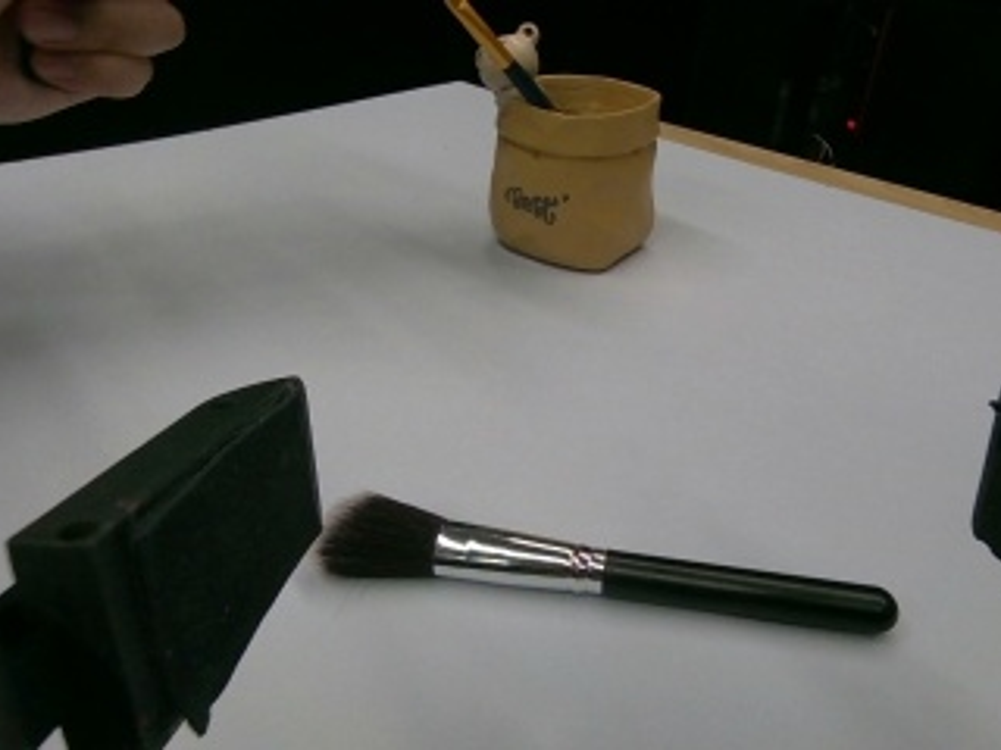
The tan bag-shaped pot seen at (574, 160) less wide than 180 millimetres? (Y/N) Y
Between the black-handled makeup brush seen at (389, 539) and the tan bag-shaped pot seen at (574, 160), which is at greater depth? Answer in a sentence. Of the black-handled makeup brush seen at (389, 539) and the tan bag-shaped pot seen at (574, 160), the one sitting further away is the tan bag-shaped pot.
